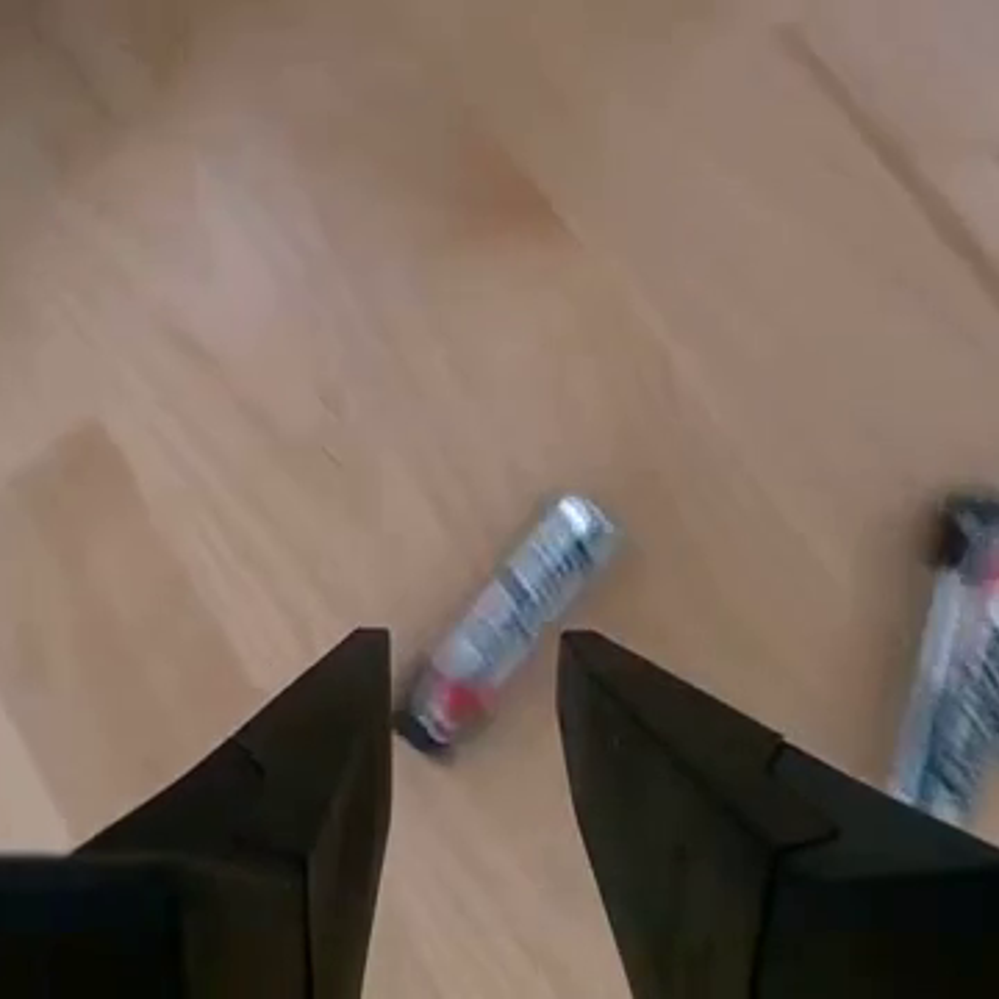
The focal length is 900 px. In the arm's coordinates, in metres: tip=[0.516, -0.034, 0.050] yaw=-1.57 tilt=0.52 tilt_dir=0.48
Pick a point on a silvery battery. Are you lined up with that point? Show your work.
Silvery battery: pixel (561, 553)
Going straight down, the gripper lands at: (541, 649)
Offset right in the image ≈ 0.004 m
Offset up in the image ≈ 0.016 m
Image right, in the arm's axes = (cos(yaw), sin(yaw)) = (cos(-1.57), sin(-1.57)) = (0.001, -1.000)
Image up, in the arm's axes = (-sin(yaw), cos(yaw)) = (1.000, 0.001)
Move = offset right · image right + offset up · image up = 0.004 · (0.001, -1.000) + 0.016 · (1.000, 0.001) = (0.016, -0.004) m
Goal = tip + move = (0.516, -0.034) + (0.016, -0.004) = (0.532, -0.038) m
Length of the move = √(0.016² + (-0.004)²) = 0.016 m
Lined up (within 0.02 m)? 0.016 < 0.02, so yes
